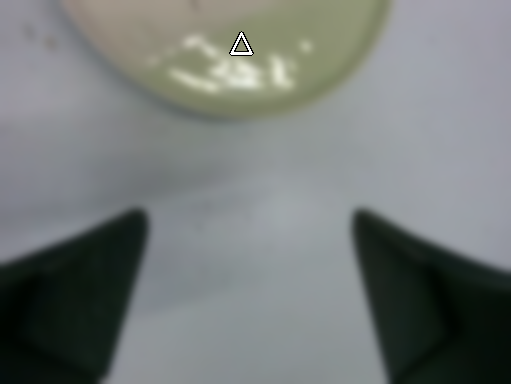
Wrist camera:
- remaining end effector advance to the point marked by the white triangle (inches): 4
